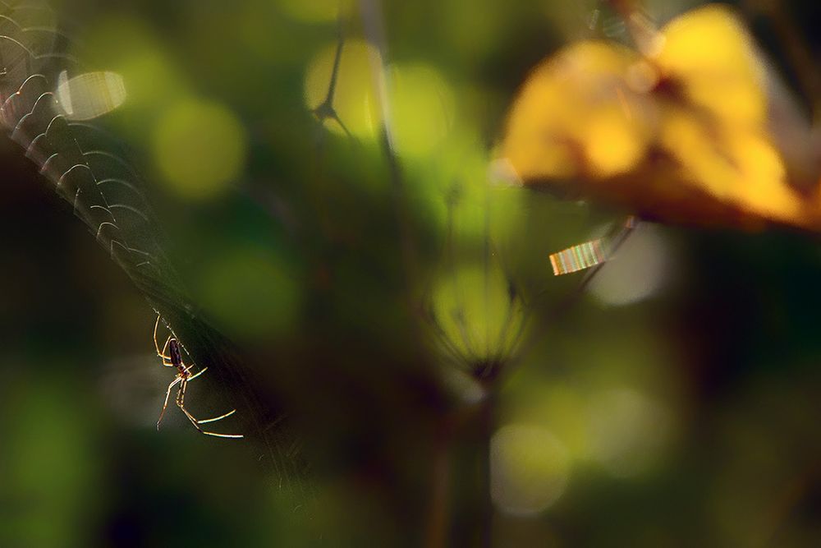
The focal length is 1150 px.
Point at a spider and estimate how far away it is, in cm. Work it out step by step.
Location: (183, 383)
Endpoints: (154, 323), (217, 437)
Size in the image = sqrt((217 - 154)^2 + (437 - 323)^2) = 130 px
Real size ≈ 1.8 cm
Depth = focal length * real size / size in the image = 1150 * 1.8 / 130 = 15.9 cm
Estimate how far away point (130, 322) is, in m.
0.175
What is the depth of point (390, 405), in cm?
17.4
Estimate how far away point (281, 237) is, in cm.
16.5
